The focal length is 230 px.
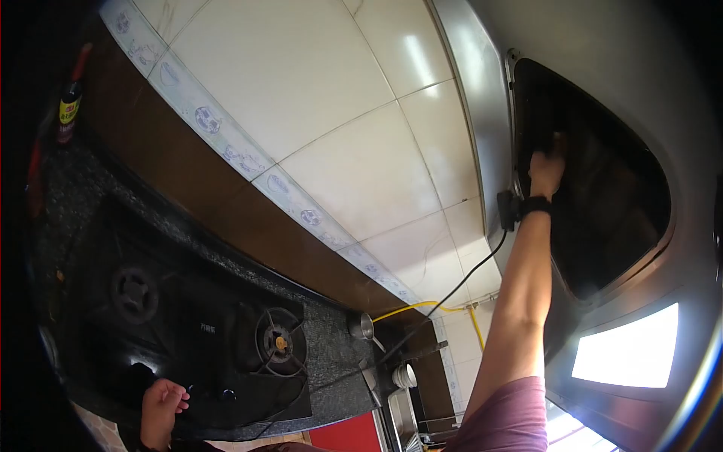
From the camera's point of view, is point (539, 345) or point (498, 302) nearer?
point (539, 345)

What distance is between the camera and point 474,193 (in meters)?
0.560

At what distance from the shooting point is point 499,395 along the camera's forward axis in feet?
0.600

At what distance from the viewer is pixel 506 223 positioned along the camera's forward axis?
1.182 ft

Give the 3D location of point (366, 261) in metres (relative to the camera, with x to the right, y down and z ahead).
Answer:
(-0.043, 0.106, 0.748)

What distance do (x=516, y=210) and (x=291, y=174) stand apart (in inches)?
16.58

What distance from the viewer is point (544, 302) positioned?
26.3 cm

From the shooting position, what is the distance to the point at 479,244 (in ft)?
2.559

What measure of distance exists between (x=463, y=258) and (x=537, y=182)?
0.561 metres

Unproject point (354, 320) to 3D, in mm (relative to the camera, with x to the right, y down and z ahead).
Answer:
(-127, 475, 1134)

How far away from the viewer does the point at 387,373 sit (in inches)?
50.41

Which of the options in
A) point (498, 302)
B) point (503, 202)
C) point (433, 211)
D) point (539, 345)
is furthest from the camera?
point (433, 211)

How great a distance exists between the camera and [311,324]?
0.863 m

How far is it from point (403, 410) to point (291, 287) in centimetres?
134.9

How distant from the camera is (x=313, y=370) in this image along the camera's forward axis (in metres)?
0.735

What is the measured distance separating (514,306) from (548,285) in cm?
6.9

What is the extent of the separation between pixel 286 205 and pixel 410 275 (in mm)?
567

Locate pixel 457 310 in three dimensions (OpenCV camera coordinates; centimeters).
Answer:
(53.0, 55.9, 145.4)

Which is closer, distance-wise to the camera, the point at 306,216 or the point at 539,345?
the point at 539,345

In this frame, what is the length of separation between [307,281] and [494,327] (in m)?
0.775

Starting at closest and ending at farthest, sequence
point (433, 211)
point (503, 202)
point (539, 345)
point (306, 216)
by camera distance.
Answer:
1. point (539, 345)
2. point (503, 202)
3. point (306, 216)
4. point (433, 211)

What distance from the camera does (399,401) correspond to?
1.392 meters
